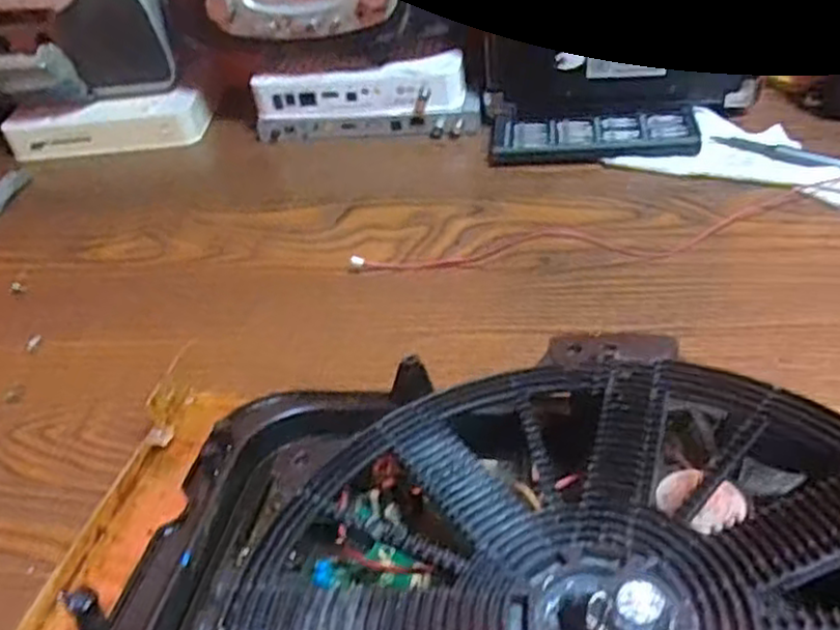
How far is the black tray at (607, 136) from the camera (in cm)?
58.4
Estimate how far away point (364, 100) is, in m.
0.607
